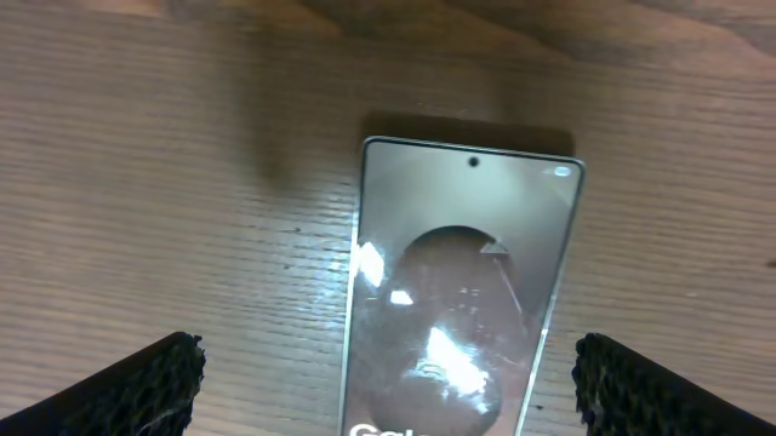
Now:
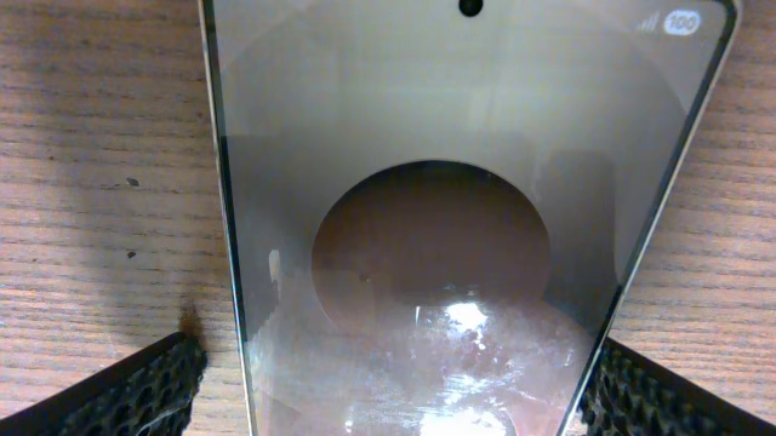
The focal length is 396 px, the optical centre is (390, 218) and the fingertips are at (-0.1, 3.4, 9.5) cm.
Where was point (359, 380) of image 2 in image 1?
[413, 346]
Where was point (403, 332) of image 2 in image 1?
[439, 315]
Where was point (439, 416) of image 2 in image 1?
[458, 372]
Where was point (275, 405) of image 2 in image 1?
[360, 363]
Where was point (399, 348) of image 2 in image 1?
[437, 325]
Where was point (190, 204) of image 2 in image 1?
[326, 242]
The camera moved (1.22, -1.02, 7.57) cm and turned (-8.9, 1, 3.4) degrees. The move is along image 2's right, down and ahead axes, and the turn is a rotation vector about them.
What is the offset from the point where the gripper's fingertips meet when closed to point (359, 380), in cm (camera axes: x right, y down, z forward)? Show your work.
In image 1: (413, 346)
Lens distortion: small
Without the rotation = (413, 346) rotated by (8.9, -1, -3.4) degrees = (411, 279)
Parallax in y = 279 - 380 = -101 px
Pixels from centre = 279 - 218 = 61 px
Depth = (focal length * move down - pixels from centre * move ahead) / parallax = (396 * (-1.02) - 61 * 7.57) / (-101) = (-403.92 - 461.77) / (-101) = -865.69 / (-101) = 8.6 cm
Right of the camera = (x - centre x) * depth / focal length = (359 - 390) * 8.6 / 396 = -0.7 cm
Down from the camera = (y - centre y) * depth / focal length = (380 - 218) * 8.6 / 396 = 3.5 cm
Offset = (right, down, depth) - fingertips = (-0.7, 3.5, 8.6) - (-0.1, 3.4, 9.5) = (-0.6, 0.1, -0.9) cm
If I closed now, would that point be between the fingertips? yes
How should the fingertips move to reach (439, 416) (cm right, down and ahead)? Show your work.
In image 1: (458, 372)
Lens distortion: small
Without the rotation = (458, 372) rotated by (8.9, -1, -3.4) degrees = (455, 301)
Parallax in y = 301 - 416 = -115 px
Pixels from centre = 301 - 218 = 83 px
Depth = (focal length * move down - pixels from centre * move ahead) / parallax = (396 * (-1.02) - 83 * 7.57) / (-115) = (-403.92 - 628.31) / (-115) = -1032.23 / (-115) = 9.0 cm
Right of the camera = (x - centre x) * depth / focal length = (439 - 390) * 9.0 / 396 = 1.1 cm
Down from the camera = (y - centre y) * depth / focal length = (416 - 218) * 9.0 / 396 = 4.5 cm
Offset = (right, down, depth) - fingertips = (1.1, 4.5, 9.0) - (-0.1, 3.4, 9.5) = (1.2, 1.1, -0.5) cm
If I closed now, would that point be between the fingertips? yes
